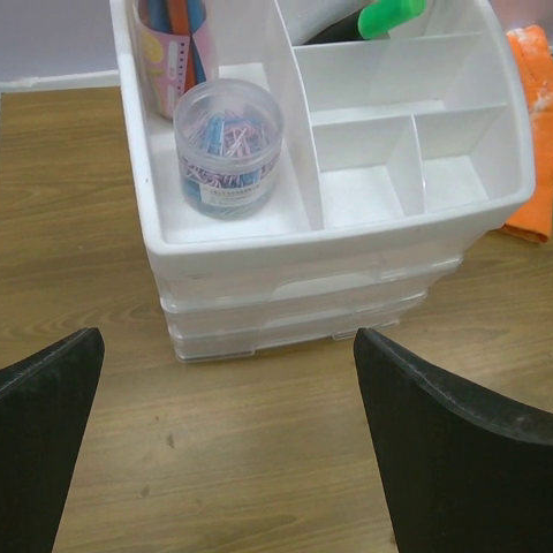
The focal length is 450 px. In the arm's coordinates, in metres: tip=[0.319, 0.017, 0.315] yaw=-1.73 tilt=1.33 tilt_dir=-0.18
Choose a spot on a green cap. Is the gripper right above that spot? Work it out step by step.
Green cap: pixel (377, 20)
Spot straight below the gripper: (216, 444)
Error right in the picture: about 0.085 m
Error up in the picture: about 0.201 m
Picture right, in the arm's axes = (cos(yaw), sin(yaw)) = (cos(-1.73), sin(-1.73)) = (-0.159, -0.987)
Picture up, in the arm's axes = (-sin(yaw), cos(yaw)) = (0.987, -0.159)
Move = error right * picture right + error up * picture up = 0.085 * (-0.159, -0.987) + 0.201 * (0.987, -0.159) = (0.185, -0.116) m
Goal = tip + move = (0.319, 0.017) + (0.185, -0.116) = (0.504, -0.099) m
Distance to move = sqrt(0.185^2 + (-0.116)^2) = 0.218 m
Lined up (within 0.02 m)? 0.218 >= 0.02, so no
